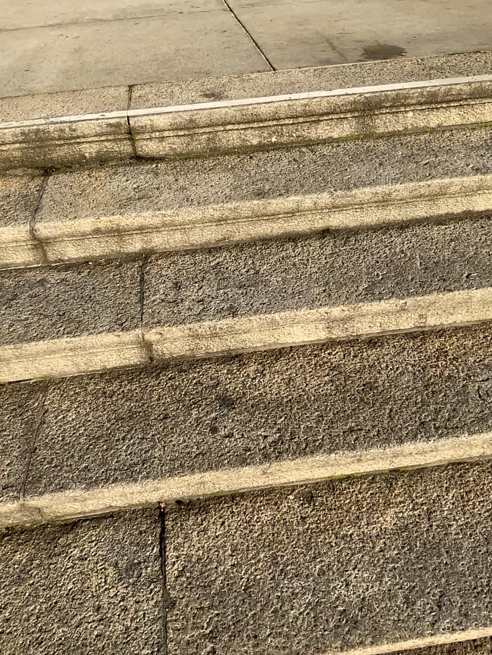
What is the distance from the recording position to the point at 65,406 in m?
1.30

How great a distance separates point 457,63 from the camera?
73.1 inches

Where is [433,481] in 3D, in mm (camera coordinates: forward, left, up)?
(1251, -408, -336)

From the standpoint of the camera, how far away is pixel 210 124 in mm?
1634

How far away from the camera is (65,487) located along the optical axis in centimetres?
112

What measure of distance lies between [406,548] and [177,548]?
0.45 metres

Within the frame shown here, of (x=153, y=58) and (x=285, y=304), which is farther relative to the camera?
(x=153, y=58)

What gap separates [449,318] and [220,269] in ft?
1.91

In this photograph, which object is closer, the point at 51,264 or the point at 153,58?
the point at 51,264

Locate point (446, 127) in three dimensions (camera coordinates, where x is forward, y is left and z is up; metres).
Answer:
(1.74, -0.62, 0.62)

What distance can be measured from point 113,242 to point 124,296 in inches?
7.3

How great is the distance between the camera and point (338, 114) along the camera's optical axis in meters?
1.67

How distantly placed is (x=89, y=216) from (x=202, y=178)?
0.33 metres

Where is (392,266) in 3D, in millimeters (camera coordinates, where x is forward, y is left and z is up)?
(1434, -370, 153)

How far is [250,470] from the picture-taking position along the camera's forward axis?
1.15m

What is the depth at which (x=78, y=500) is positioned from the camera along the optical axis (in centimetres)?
111

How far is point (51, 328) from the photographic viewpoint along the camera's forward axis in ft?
4.26

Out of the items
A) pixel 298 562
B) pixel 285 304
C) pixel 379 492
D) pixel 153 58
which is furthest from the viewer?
pixel 153 58

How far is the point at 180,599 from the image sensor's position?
107 centimetres

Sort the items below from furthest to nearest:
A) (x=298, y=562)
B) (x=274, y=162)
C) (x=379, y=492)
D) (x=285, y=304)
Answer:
(x=274, y=162) → (x=285, y=304) → (x=379, y=492) → (x=298, y=562)

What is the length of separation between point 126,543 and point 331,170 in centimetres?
109

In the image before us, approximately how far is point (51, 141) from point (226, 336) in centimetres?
80

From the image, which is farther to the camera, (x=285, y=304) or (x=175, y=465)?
(x=285, y=304)
